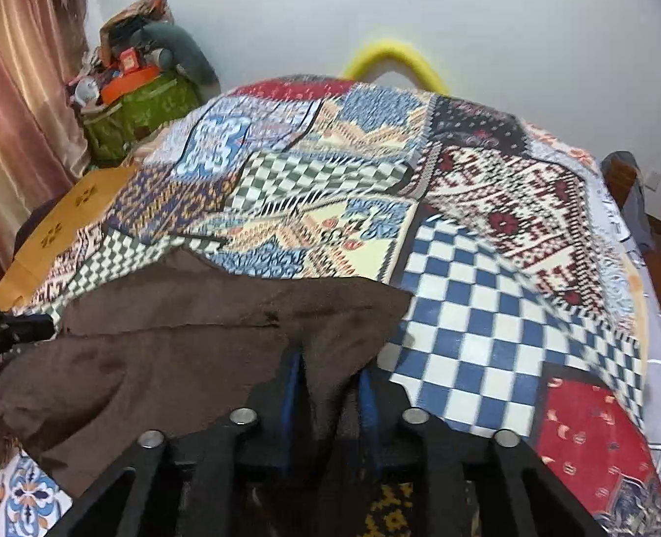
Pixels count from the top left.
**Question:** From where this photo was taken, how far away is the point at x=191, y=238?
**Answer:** 30.4cm

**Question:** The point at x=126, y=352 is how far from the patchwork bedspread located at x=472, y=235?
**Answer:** 23.6cm

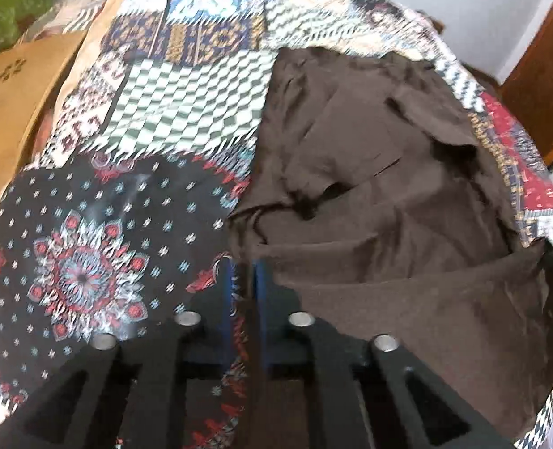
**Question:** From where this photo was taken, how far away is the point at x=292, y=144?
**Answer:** 21.2cm

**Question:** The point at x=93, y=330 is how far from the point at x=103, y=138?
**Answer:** 18.2cm

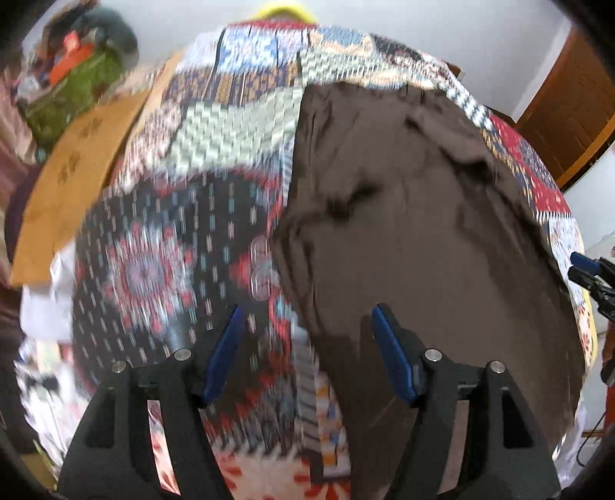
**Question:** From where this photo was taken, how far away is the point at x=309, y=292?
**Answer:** 14.5cm

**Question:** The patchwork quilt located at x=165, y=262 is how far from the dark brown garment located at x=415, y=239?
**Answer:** 20.7cm

